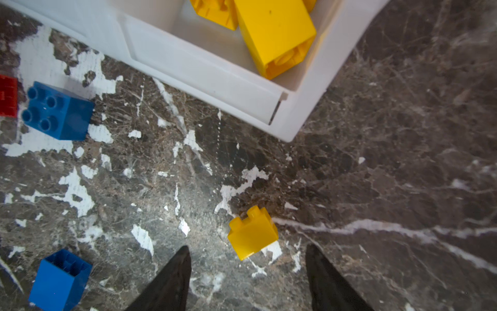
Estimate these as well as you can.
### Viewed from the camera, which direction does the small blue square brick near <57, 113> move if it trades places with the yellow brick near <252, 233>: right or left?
right

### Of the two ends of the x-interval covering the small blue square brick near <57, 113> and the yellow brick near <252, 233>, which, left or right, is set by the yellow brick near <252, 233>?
right

